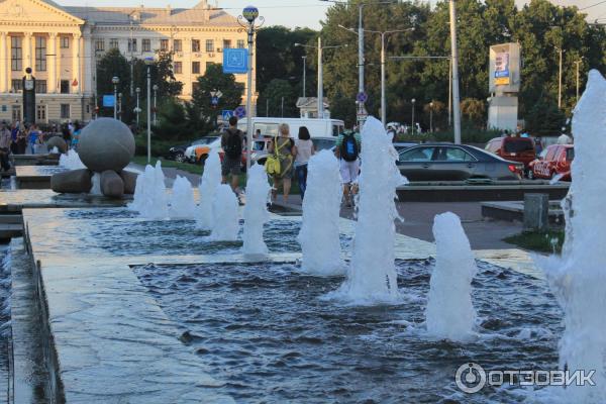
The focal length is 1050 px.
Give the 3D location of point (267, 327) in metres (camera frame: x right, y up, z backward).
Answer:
(-0.20, -0.69, -5.75)

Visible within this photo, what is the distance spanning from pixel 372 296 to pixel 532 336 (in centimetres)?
161

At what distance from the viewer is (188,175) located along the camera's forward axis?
3256 cm

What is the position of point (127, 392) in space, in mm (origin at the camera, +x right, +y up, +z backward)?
(-660, -717, -3965)

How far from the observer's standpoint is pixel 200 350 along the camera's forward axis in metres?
4.99

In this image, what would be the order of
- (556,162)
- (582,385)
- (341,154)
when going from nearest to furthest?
(582,385), (341,154), (556,162)

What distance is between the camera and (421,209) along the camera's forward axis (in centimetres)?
1884

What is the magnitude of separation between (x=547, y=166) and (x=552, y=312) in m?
25.6

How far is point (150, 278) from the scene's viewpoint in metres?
7.52

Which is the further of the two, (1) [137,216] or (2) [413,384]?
(1) [137,216]

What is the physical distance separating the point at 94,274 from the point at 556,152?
25.9 metres

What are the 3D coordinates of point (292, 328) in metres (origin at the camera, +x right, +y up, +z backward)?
(-0.06, -0.69, -5.73)

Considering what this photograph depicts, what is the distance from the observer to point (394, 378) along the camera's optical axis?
4566 millimetres

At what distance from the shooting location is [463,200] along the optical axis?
2055 centimetres

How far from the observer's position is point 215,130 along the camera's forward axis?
5828 centimetres

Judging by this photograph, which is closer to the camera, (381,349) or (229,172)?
(381,349)

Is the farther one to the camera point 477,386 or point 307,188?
point 307,188

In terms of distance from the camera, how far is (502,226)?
15.3 metres

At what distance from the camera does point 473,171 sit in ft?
76.1

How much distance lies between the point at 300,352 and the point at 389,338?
0.64 metres

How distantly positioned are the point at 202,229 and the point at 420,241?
10.2 feet

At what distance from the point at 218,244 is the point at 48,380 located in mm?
5555

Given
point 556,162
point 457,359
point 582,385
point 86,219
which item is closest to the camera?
point 582,385
